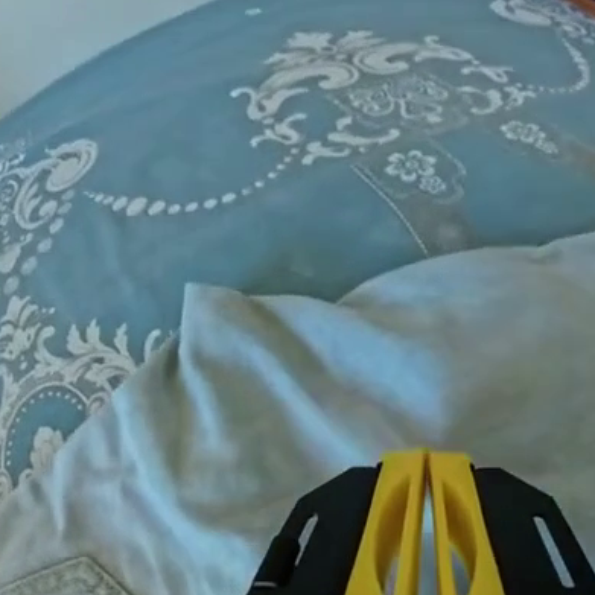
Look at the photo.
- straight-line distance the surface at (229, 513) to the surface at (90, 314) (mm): 250
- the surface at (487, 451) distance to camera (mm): 206
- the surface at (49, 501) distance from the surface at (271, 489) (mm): 170
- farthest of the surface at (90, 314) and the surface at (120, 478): surface at (90, 314)
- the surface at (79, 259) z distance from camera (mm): 440
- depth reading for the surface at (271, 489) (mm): 230
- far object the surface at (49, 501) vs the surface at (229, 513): surface at (49, 501)
